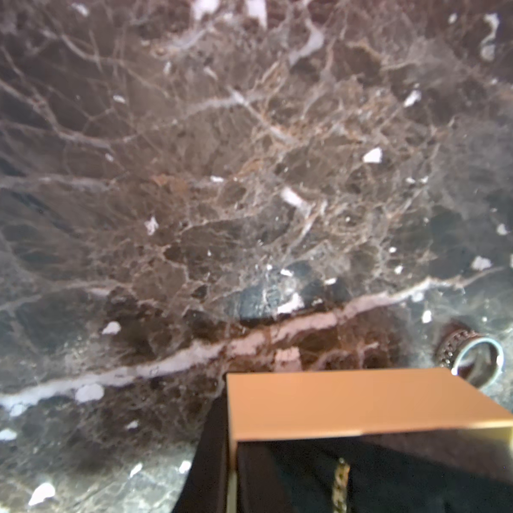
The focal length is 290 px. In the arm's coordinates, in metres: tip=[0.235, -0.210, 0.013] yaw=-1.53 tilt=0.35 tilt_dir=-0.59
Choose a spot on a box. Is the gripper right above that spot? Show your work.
Box: at (360, 400)
Where the gripper would land: (227, 405)
Offset right in the picture ≈ 0.034 m
Offset up in the picture ≈ 0.012 m
Picture right, in the arm's axes = (cos(yaw), sin(yaw)) = (cos(-1.53), sin(-1.53)) = (0.041, -0.999)
Picture up, in the arm's axes = (-sin(yaw), cos(yaw)) = (0.999, 0.041)
Move = offset right · picture right + offset up · picture up = 0.034 · (0.041, -0.999) + 0.012 · (0.999, 0.041) = (0.013, -0.033) m
Goal = tip + move = (0.235, -0.210) + (0.013, -0.033) = (0.248, -0.243) m
Length of the move = √(0.013² + (-0.033)²) = 0.035 m
Lined up (within 0.02 m)? 0.035 ≥ 0.02, so no
